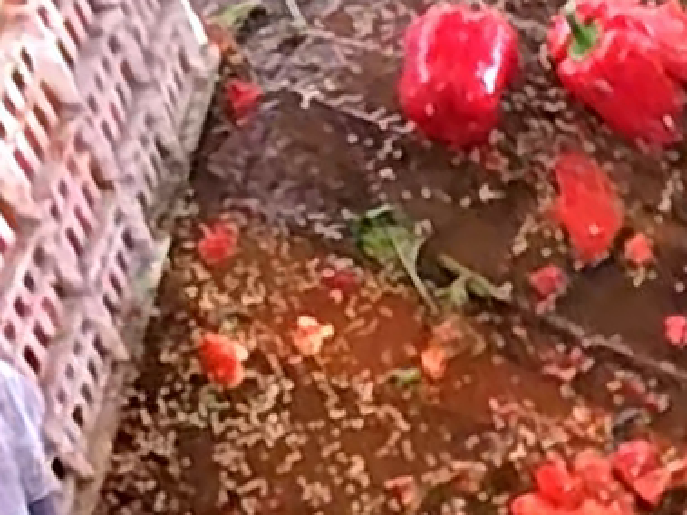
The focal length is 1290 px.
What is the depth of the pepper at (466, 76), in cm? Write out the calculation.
Opposite edges: (459, 2), (459, 151)
Actual span ~ 11.0 cm
Span in the image = 151 - 2 = 149 px
Distance = focal length * actual span / span in the image = 1290 * 11.0 / 149 = 95.2 cm
